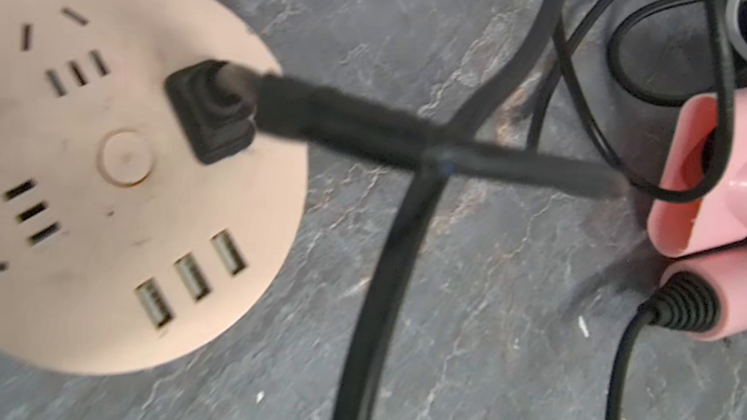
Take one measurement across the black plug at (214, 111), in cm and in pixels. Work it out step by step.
Actual size ≈ 2.7 cm
Edges: (193, 65), (234, 153)
Apparent size = √((234 - 193)² + (153 - 65)²) = 97 px
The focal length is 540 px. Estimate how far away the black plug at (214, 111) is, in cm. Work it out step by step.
Distance = focal length · actual size / apparent size = 540 · 2.7 / 97 = 15.0 cm
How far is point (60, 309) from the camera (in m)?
0.142
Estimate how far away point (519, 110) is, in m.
0.245
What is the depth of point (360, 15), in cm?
22.4
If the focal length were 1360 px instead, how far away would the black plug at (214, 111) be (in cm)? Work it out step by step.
Distance = focal length · actual size / apparent size = 1360 · 2.7 / 97 = 37.9 cm
